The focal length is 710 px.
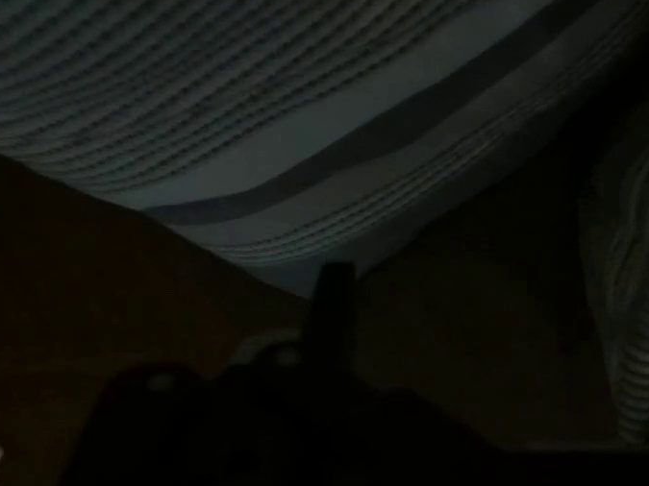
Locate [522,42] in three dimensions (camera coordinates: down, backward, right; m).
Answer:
(-0.078, -0.263, 0.077)

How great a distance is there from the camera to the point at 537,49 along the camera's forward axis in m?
0.27

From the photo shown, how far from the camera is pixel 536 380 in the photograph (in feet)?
1.51

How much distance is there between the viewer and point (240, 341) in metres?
0.48

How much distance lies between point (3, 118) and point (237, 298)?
0.792 feet

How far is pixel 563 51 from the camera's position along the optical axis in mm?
278

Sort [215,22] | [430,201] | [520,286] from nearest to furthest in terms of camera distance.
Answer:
[215,22]
[430,201]
[520,286]

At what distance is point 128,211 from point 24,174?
0.215 ft

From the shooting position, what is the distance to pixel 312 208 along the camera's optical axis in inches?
12.40

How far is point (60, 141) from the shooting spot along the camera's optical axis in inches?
10.24

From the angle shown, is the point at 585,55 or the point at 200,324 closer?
the point at 585,55

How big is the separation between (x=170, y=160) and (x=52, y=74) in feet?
0.21

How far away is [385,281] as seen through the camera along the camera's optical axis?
0.45 meters

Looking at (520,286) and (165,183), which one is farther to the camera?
(520,286)

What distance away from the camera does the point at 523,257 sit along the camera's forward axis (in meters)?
0.43

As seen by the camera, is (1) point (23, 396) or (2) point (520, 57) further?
(1) point (23, 396)

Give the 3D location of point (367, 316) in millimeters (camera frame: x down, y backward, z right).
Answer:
(48, -461, 29)

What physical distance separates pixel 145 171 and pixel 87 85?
0.201 feet

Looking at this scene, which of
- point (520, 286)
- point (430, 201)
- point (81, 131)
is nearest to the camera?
point (81, 131)

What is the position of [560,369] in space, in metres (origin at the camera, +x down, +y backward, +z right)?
(0.084, -0.456, 0.156)

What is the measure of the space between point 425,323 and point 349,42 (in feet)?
0.85

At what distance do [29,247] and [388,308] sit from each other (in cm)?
23.1

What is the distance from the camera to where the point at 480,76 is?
10.66 inches
